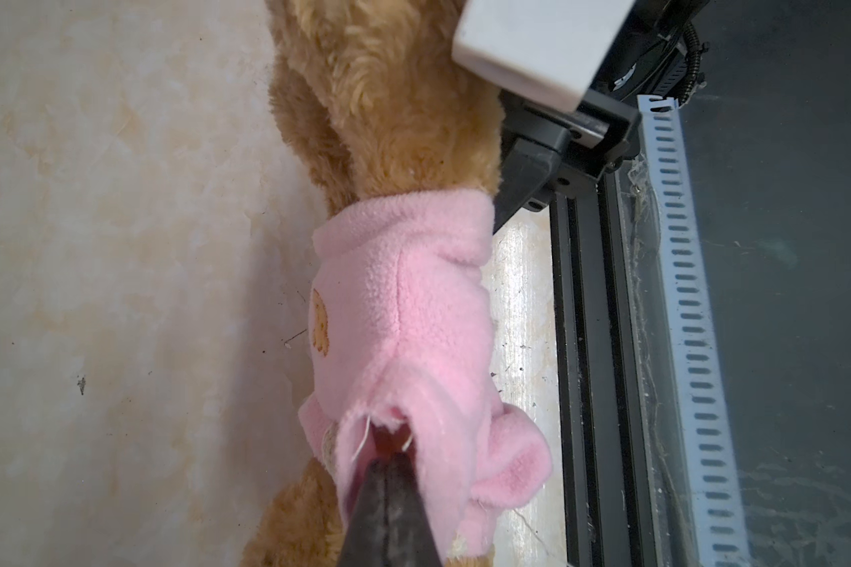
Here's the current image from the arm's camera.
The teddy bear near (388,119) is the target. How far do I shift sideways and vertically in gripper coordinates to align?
To line the gripper up with the teddy bear near (388,119) in its own frame, it should move 0.2 centimetres to the right and 8.4 centimetres up.

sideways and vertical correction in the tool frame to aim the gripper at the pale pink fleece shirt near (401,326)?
It's 0.6 centimetres to the right and 3.7 centimetres up in the gripper's frame.

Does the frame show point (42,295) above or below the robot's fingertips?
Point (42,295) appears above the robot's fingertips in the frame.

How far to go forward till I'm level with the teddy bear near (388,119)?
That'd be 4.4 centimetres.

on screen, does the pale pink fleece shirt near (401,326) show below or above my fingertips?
The pale pink fleece shirt near (401,326) appears above the fingertips in the image.

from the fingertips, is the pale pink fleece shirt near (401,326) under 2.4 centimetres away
No.

